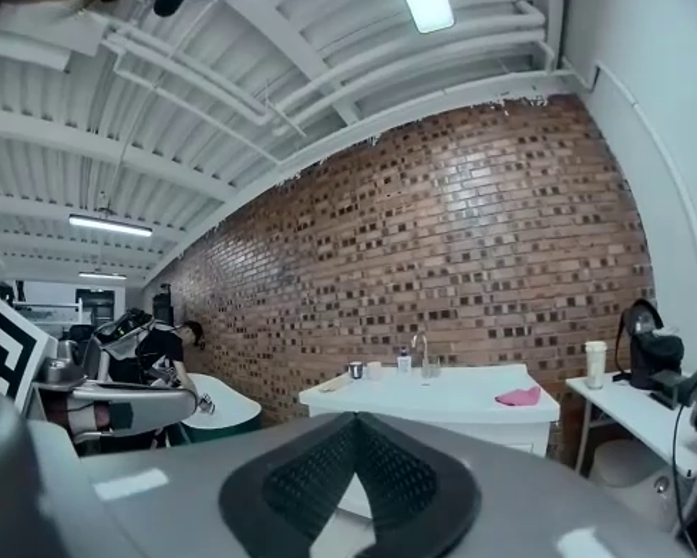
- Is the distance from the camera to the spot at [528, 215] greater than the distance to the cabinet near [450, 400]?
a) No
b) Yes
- b)
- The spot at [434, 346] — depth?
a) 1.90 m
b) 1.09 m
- b)
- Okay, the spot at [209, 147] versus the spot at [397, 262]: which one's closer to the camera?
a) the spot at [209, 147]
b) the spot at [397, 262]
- b)
